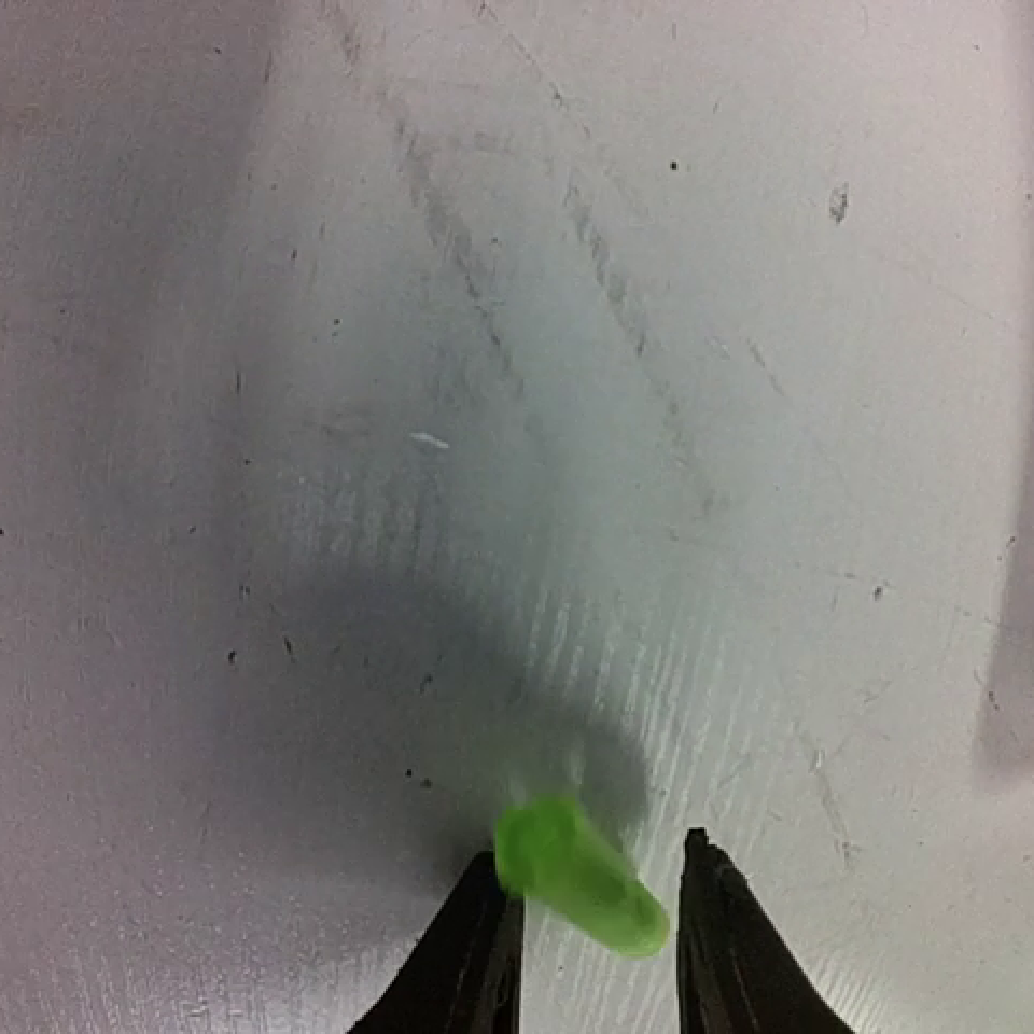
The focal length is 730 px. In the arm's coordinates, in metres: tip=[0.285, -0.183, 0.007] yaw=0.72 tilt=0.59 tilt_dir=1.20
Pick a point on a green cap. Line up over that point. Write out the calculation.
Green cap: pixel (580, 873)
Going straight down, the gripper lands at: (603, 867)
Offset right in the image ≈ -0.004 m
Offset up in the image ≈ 0.000 m
Image right, in the arm's axes = (cos(yaw), sin(yaw)) = (cos(0.72), sin(0.72)) = (0.752, 0.659)
Image up, in the arm's axes = (-sin(yaw), cos(yaw)) = (-0.659, 0.752)
Move = offset right * image right + offset up * image up = -0.004 * (0.752, 0.659) + 0.000 * (-0.659, 0.752) = (-0.003, -0.003) m
Target = tip + move = (0.285, -0.183) + (-0.003, -0.003) = (0.282, -0.186) m
Length of the move = sqrt((-0.003)^2 + (-0.003)^2) = 0.004 m
Already lined up (within 0.02 m)? 0.004 < 0.02, so yes
